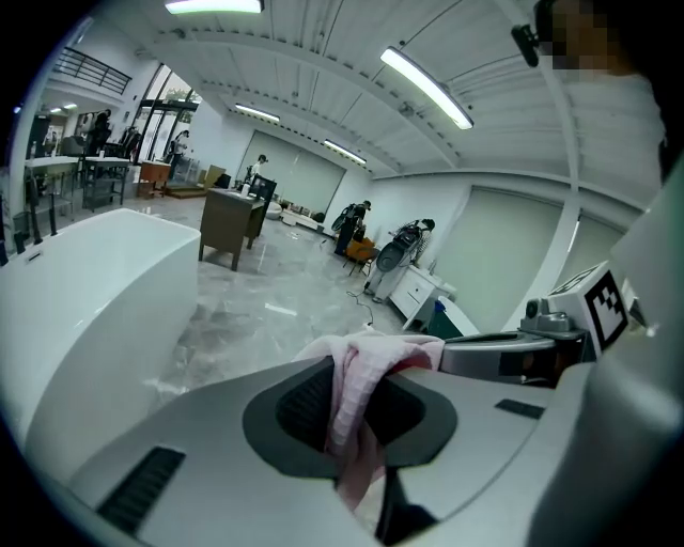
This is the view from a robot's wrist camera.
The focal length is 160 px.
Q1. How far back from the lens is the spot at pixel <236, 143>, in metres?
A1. About 3.546 metres from the camera.

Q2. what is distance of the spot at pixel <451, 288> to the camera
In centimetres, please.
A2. Maybe 205.9 centimetres.

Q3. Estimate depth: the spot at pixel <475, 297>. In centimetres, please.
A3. That's 193.6 centimetres.

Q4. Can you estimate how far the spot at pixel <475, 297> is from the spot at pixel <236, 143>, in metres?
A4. Roughly 6.927 metres.

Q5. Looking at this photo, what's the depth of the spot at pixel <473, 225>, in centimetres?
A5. I'd say 217.1 centimetres.

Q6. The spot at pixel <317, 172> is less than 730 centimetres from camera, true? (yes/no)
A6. yes

